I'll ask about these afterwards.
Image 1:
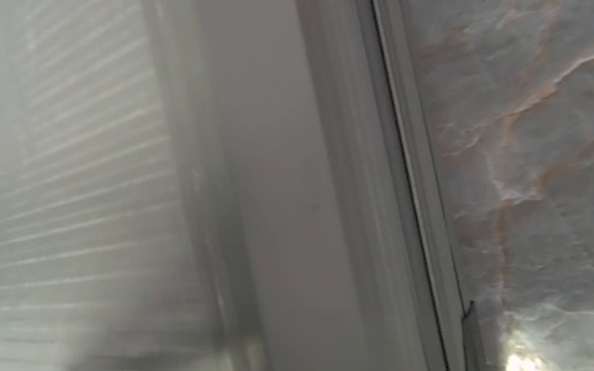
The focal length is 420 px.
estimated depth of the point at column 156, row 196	7.1 centimetres
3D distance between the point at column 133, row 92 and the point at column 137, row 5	1.3 centimetres
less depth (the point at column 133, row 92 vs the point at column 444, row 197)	The point at column 133, row 92
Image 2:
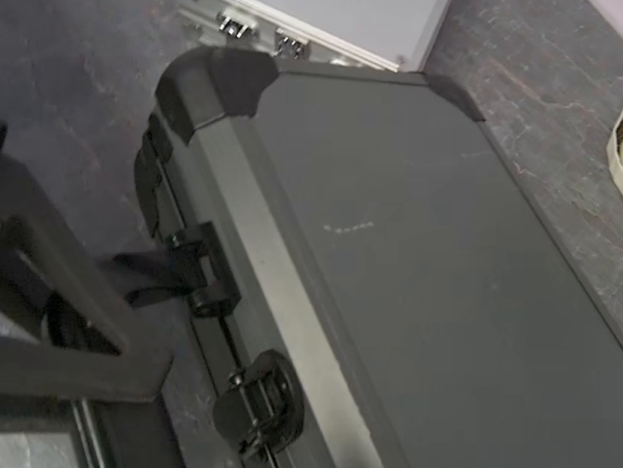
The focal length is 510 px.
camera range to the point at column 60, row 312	17.8 centimetres
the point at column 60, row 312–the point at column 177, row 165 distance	8.8 centimetres
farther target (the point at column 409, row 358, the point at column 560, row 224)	The point at column 560, row 224
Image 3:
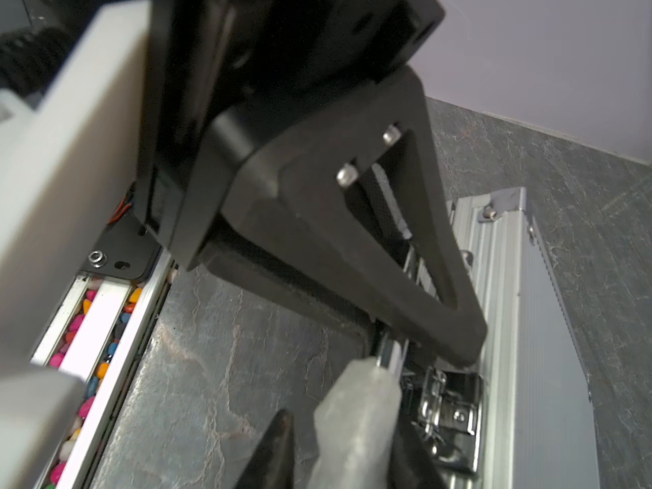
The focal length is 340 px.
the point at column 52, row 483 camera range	21.7 centimetres
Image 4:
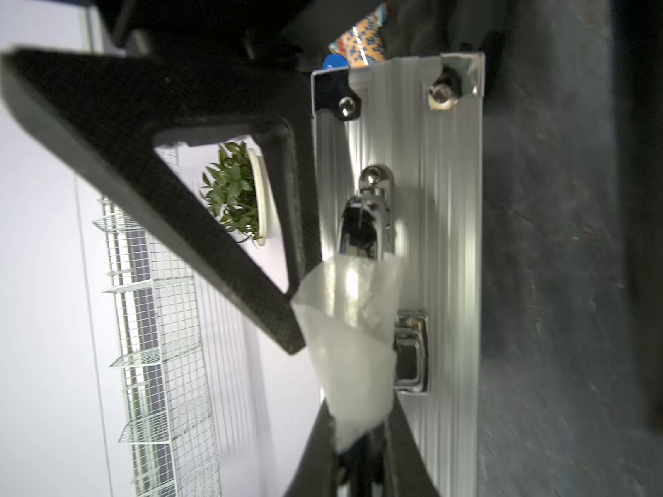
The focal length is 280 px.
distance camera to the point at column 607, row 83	14.3 centimetres
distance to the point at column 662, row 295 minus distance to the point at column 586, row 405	-4.1 centimetres
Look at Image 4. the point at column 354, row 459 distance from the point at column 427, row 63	12.7 centimetres
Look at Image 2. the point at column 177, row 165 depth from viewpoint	24.7 centimetres
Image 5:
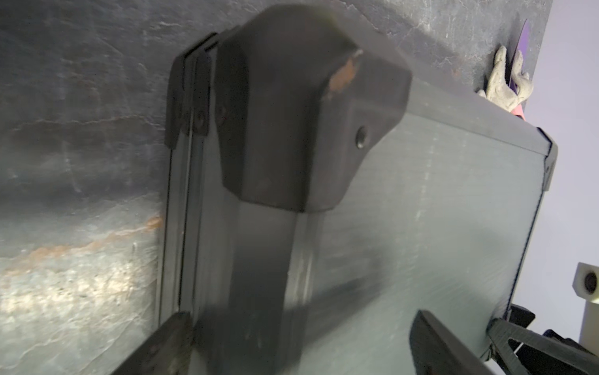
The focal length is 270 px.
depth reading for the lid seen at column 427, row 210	11.4 centimetres
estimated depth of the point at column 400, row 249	10.9 centimetres
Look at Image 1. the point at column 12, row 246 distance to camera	9.6 centimetres
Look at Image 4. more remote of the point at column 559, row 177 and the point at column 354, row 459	The point at column 559, row 177
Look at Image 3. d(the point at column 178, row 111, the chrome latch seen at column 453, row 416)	10.4 centimetres
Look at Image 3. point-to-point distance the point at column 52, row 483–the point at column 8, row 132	24.3 centimetres
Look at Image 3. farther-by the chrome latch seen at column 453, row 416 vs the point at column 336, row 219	2.8 centimetres
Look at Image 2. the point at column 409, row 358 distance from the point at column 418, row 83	19.0 centimetres
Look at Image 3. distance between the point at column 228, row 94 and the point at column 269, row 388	23.4 centimetres
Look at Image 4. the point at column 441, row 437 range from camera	11.6 centimetres
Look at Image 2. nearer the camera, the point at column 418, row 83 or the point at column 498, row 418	The point at column 498, row 418
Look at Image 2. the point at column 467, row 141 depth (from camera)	31.5 centimetres
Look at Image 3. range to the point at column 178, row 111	7.0 centimetres
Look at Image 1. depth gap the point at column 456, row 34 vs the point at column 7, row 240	4.1 centimetres
